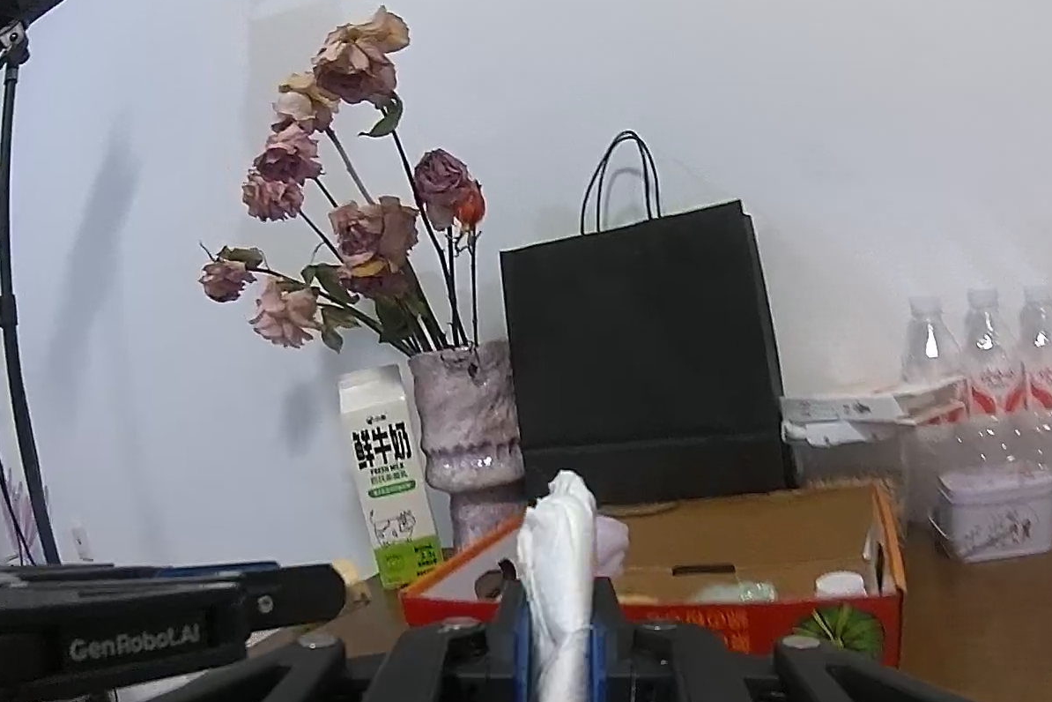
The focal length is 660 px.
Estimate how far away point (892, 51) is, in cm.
52.1
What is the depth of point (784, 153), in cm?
59.4
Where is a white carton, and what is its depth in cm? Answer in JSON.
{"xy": [376, 419], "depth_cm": 66.0}
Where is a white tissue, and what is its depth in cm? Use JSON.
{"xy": [557, 530], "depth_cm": 13.0}
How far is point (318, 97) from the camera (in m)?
0.559
